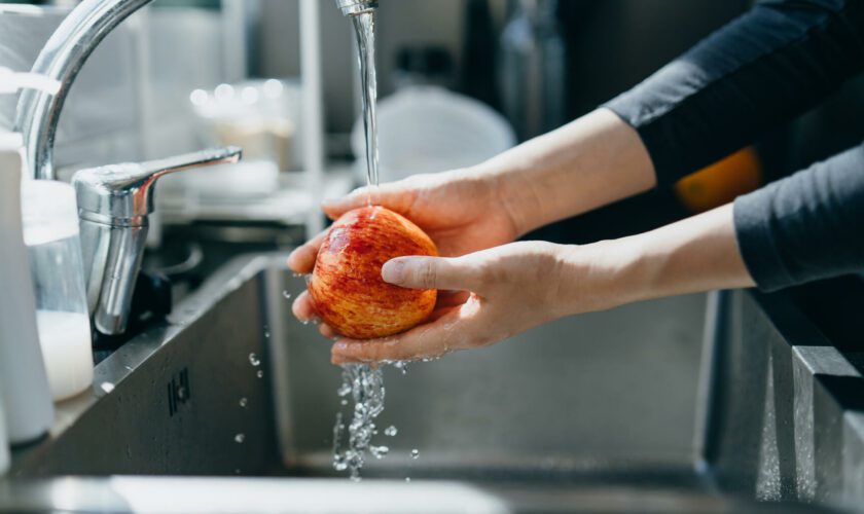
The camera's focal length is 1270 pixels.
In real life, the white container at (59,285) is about 11.7 cm long.
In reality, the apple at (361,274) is 7.6 cm wide.
